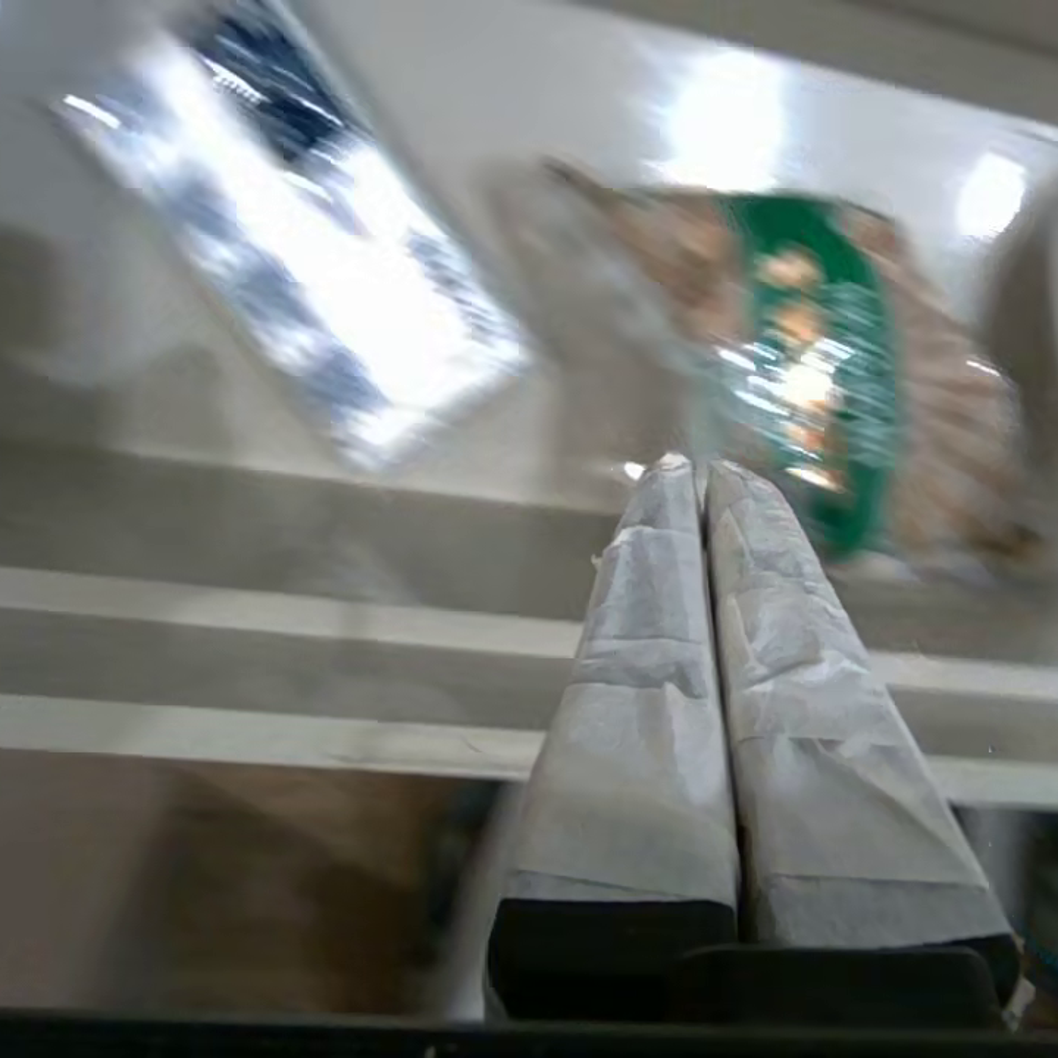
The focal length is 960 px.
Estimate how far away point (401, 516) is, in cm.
45.3
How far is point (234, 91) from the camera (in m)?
0.385
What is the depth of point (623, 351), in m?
0.410
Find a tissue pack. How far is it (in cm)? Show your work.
Position in the image: (304, 294)
Edge pixels: (214, 293), (394, 163)
Size in pixels = √((394 − 214)² + (293 − 163)²) = 222 px
Actual size ≈ 9.4 cm
Depth = focal length × actual size ÷ size in pixels = 960 × 9.4 ÷ 222 = 40.6 cm
